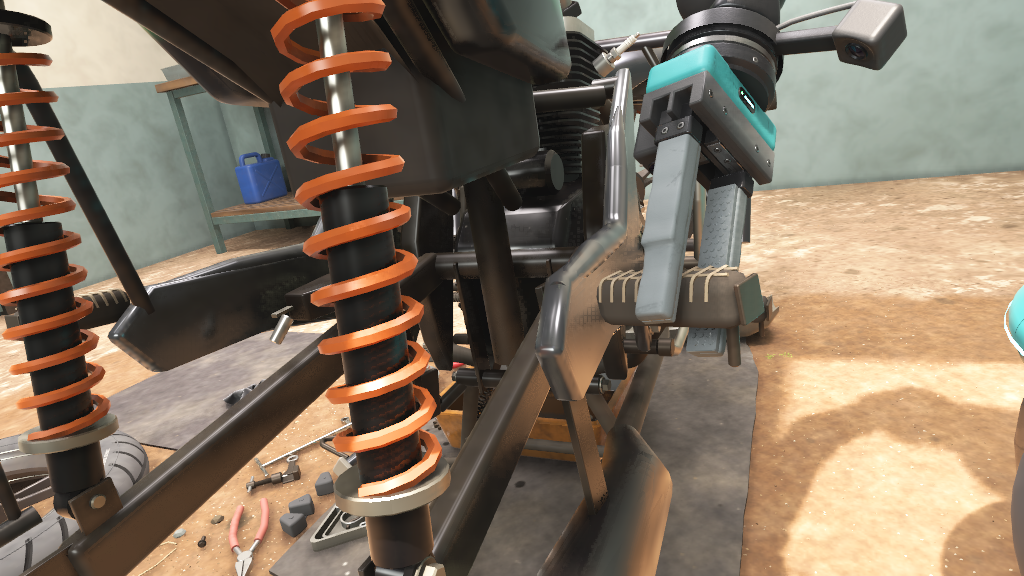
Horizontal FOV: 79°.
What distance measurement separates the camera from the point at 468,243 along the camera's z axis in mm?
833

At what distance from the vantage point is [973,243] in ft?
5.401

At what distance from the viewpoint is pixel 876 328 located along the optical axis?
126.5cm

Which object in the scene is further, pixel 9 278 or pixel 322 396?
pixel 9 278

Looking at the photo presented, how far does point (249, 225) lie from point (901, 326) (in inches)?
147.17

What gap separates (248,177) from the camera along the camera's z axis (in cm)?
335.5

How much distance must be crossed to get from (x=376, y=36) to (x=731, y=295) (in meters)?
0.325

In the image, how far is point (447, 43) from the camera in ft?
1.610

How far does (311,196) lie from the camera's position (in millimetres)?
268

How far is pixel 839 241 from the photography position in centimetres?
184.7

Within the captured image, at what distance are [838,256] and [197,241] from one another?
3387 millimetres

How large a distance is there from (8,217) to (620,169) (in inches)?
18.41

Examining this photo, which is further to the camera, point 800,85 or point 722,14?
point 800,85

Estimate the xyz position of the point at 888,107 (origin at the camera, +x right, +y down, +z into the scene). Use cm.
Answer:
(145.7, -69.9, 240.9)

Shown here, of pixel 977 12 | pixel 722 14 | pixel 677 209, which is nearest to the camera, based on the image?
pixel 677 209

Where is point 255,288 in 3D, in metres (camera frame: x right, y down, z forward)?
(-0.261, 0.001, 0.633)

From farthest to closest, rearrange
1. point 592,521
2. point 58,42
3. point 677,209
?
point 58,42
point 592,521
point 677,209

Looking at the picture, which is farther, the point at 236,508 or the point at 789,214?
the point at 789,214

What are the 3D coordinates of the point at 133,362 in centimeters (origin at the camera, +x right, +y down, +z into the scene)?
(-111.7, 22.0, 183.6)

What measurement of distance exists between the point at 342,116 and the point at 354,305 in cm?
8.1

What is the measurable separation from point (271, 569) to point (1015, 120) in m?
2.764

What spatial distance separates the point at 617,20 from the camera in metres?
2.711

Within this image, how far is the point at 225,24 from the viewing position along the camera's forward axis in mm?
458
